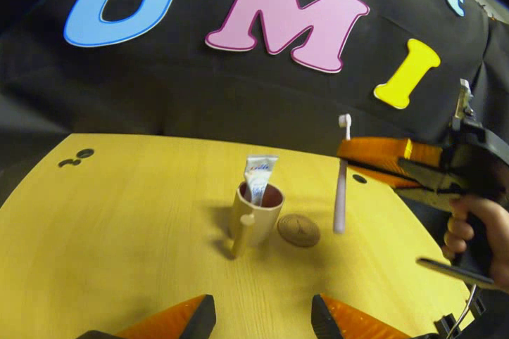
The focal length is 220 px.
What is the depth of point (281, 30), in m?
0.379
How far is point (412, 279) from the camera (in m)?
0.407
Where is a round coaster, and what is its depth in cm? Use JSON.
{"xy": [298, 228], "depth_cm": 44.9}
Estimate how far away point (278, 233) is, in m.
0.425
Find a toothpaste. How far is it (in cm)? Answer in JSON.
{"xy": [260, 164], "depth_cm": 31.6}
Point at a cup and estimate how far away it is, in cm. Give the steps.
Pixel: (264, 213)
Edges: (231, 211), (276, 219)
Size in the image = sqrt((276 - 231)**2 + (219 - 211)**2) = 46 px
Actual size ~ 7.1 cm
Depth = focal length * actual size / size in the image = 220 * 7.1 / 46 = 34.0 cm
